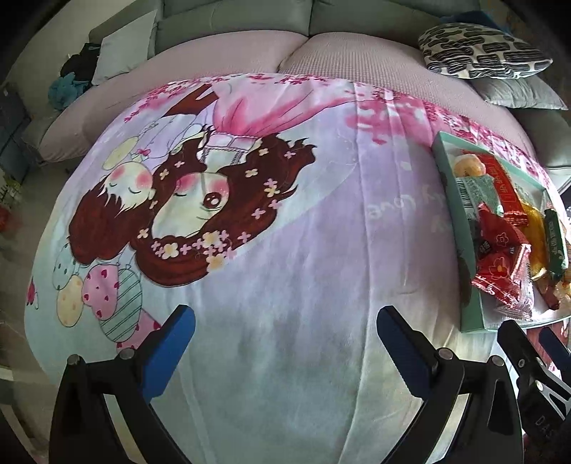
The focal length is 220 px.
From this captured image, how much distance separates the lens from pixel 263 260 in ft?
0.560

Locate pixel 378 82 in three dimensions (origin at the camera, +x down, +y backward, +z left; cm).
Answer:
(-30.6, -30.0, -17.7)

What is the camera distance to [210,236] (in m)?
0.181

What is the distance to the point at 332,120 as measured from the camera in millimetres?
237

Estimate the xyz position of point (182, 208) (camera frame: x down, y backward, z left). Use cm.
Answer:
(-3.5, -19.6, 9.9)

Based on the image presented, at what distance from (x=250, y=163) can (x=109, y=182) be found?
197 millimetres

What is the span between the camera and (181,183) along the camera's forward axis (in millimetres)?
210

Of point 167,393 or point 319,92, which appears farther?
point 319,92

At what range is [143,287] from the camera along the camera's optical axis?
164mm

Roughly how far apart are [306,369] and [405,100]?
0.398 metres

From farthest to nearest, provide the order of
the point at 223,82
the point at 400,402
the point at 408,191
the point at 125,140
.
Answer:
the point at 223,82, the point at 125,140, the point at 408,191, the point at 400,402

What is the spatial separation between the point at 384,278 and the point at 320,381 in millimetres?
91

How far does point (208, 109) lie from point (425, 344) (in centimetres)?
33.6

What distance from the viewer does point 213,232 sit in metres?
0.183

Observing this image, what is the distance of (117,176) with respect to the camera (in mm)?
214

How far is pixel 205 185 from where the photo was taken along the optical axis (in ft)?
0.671

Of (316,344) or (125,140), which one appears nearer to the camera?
(316,344)
